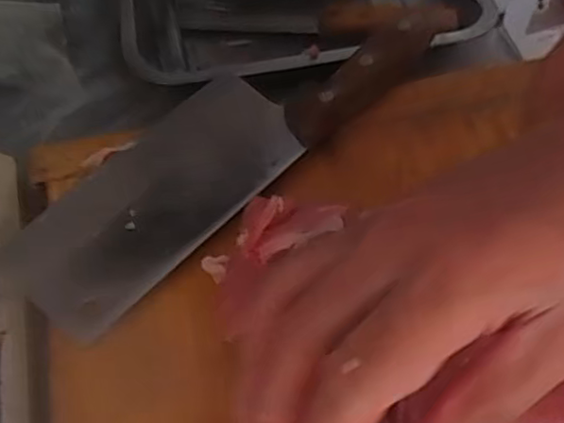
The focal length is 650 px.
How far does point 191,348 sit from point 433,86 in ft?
0.783

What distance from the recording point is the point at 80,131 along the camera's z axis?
452 millimetres

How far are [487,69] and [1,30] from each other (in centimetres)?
32.2

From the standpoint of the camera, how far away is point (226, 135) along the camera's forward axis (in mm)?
408

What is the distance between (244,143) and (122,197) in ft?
0.268

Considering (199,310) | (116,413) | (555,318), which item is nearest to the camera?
(555,318)

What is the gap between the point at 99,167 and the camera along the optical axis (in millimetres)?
398

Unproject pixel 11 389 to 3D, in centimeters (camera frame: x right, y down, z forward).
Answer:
(-13.9, 9.2, 33.1)

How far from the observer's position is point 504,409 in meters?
0.209

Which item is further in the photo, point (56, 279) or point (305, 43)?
point (305, 43)

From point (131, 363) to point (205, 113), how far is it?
173 mm

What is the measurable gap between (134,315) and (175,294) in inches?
0.95

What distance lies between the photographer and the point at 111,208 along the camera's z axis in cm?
38.1

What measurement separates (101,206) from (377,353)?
24.0 cm

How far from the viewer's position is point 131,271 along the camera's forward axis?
0.360 m

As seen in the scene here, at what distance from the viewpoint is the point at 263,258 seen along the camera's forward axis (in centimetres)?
31.5

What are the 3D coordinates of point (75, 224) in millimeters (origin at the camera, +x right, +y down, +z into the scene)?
(-120, 7, 374)

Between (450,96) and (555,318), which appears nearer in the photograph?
(555,318)

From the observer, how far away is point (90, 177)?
1.294ft

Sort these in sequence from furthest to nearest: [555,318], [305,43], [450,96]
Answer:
1. [305,43]
2. [450,96]
3. [555,318]

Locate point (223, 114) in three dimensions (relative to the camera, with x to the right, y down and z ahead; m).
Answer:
(-0.038, -0.063, 0.422)

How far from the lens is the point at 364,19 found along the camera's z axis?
1.703 feet

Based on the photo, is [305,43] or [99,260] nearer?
[99,260]
